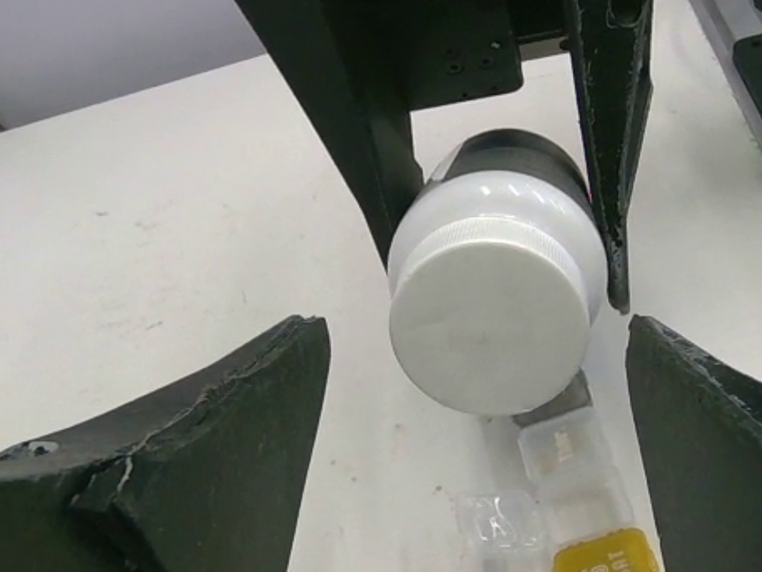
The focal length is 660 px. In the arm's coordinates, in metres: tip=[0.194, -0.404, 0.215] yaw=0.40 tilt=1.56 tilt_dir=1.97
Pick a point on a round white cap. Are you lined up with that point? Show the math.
Round white cap: pixel (490, 301)
Going straight down, the gripper lands at: (474, 333)
Gap right in the image ≈ 0.009 m
Gap up in the image ≈ -0.009 m, after correcting for the viewing angle (in raw pixels, the point is above the landing spot)
Image right, in the arm's axes = (cos(yaw), sin(yaw)) = (cos(0.40), sin(0.40)) = (0.921, 0.389)
Image up, in the arm's axes = (-sin(yaw), cos(yaw)) = (-0.389, 0.921)
Move = gap right × image right + gap up × image up = 0.009 × (0.921, 0.389) + (-0.009) × (-0.389, 0.921) = (0.012, -0.005) m
New position = tip + move = (0.194, -0.404) + (0.012, -0.005) = (0.206, -0.409) m
Length of the move = √(0.012² + (-0.005)²) = 0.013 m
Lined up (within 0.02 m)? 0.013 < 0.02, so yes
